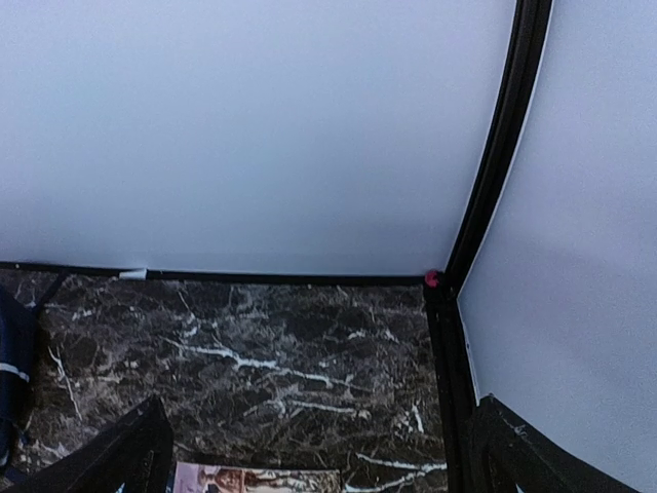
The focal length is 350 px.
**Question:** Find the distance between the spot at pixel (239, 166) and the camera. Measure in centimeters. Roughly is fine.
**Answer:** ~47 cm

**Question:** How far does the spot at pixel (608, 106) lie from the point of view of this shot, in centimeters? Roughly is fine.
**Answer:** ~22 cm

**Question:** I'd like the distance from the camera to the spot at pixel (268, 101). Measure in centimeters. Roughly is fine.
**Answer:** ~40 cm

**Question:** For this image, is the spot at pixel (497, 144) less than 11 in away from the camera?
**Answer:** no

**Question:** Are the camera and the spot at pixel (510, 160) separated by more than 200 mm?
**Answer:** yes

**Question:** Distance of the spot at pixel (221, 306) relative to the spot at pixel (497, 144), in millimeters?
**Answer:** ~474 mm

